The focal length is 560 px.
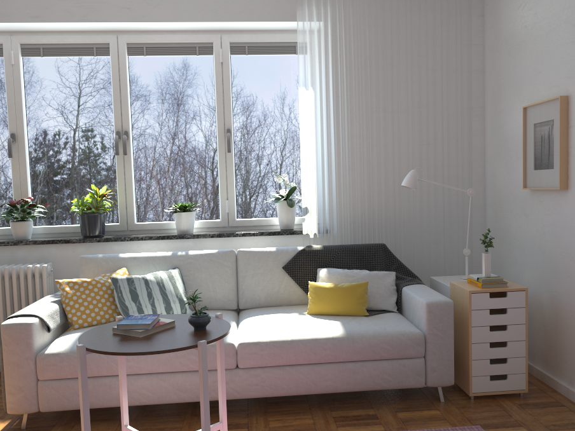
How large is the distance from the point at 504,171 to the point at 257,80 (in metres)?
1.94

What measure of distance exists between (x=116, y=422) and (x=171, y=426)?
0.33 metres

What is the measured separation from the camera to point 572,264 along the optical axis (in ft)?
10.3

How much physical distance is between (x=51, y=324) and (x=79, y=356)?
1135mm

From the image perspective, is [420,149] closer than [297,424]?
No

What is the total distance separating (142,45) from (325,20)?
1372 mm

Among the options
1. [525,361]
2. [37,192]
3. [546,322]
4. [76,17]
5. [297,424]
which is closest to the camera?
[297,424]

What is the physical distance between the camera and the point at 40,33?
4.20m

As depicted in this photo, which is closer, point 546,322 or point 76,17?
point 546,322

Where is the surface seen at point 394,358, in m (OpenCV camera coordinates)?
(0.60, 0.79, 3.11)

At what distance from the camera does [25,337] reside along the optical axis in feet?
9.70

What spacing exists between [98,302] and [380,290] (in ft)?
5.72

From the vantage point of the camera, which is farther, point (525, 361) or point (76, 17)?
point (76, 17)

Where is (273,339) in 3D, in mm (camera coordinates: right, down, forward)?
(-75, 677, 3075)

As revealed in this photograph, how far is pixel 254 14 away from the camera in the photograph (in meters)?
4.08

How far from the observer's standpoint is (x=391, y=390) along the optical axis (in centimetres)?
340

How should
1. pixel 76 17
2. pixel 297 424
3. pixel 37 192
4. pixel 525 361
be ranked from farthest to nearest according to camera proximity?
1. pixel 37 192
2. pixel 76 17
3. pixel 525 361
4. pixel 297 424

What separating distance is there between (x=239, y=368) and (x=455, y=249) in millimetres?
1978

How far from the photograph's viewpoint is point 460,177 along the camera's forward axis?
4169 millimetres

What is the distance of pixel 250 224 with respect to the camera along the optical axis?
4369 millimetres

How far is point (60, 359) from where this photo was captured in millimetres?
2972

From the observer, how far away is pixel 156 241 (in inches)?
162

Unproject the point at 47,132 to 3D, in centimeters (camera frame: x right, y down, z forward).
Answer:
(-179, -62, 427)
